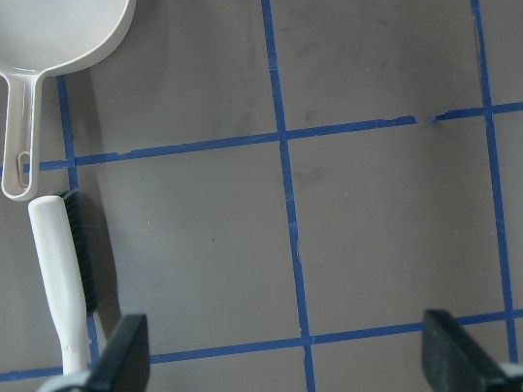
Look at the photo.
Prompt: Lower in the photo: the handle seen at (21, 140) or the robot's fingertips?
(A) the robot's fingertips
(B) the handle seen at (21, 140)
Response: (A)

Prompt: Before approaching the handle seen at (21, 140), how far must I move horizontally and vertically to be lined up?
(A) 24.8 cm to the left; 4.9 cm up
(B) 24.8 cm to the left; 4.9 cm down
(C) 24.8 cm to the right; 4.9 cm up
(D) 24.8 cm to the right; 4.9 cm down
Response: (A)

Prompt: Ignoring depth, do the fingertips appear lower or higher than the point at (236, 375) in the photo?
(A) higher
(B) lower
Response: (A)

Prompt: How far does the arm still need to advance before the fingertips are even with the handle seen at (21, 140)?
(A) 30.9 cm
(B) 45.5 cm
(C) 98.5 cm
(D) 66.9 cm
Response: (A)

